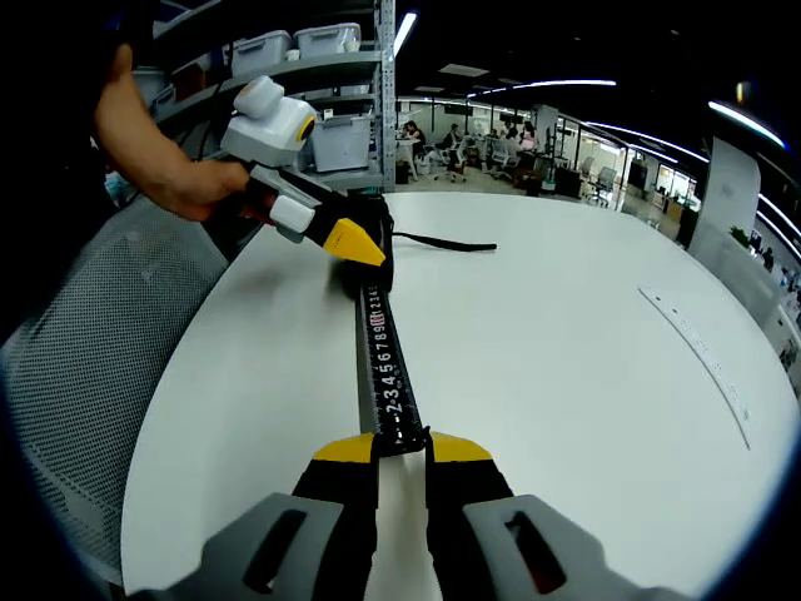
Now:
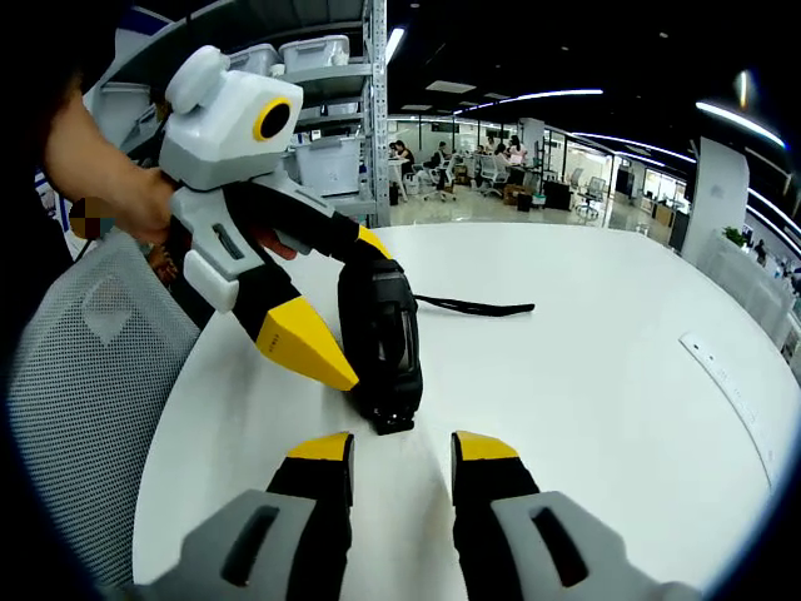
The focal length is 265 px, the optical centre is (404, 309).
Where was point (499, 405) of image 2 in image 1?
[453, 300]
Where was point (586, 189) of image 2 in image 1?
[597, 178]
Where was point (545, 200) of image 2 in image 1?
[554, 186]
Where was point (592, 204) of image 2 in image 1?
[602, 194]
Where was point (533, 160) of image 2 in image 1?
[544, 146]
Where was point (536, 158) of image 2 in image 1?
[547, 144]
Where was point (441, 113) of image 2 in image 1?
[454, 95]
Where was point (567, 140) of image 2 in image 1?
[581, 129]
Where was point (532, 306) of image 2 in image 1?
[495, 245]
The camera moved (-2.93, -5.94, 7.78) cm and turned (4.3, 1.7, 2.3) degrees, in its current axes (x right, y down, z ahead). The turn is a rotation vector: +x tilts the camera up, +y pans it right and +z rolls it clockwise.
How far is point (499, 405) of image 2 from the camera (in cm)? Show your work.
Match in image 1: (453, 300)
Lens distortion: too large to triangulate
Depth by eye ≈ 17.1 cm
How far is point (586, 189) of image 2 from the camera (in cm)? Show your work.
Match in image 1: (597, 178)
Lens distortion: too large to triangulate
Depth by eye ≈ 411.3 cm
